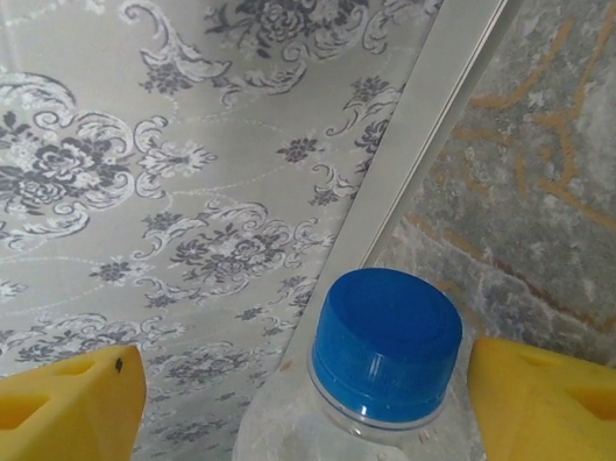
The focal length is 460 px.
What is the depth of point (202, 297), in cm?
21.2
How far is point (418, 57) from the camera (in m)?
0.146
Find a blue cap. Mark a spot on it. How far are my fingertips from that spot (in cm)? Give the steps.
Where the fingertips would meet: at (307, 364), depth ≈ 9.3 cm
Blue cap: at (389, 332), depth ≈ 8.9 cm
Forward = object depth − fingertip depth = 8.9 − 9.3 = -0.4 cm
Right of the fingertips ≈ 1.6 cm
Down from the fingertips ≈ -0.8 cm
Total distance = √(forward² + right² + down²) = √((-0.4)² + 1.6² + (-0.8)²) = 1.8 cm
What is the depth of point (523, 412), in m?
0.073
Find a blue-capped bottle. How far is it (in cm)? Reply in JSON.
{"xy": [366, 402], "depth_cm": 8.8}
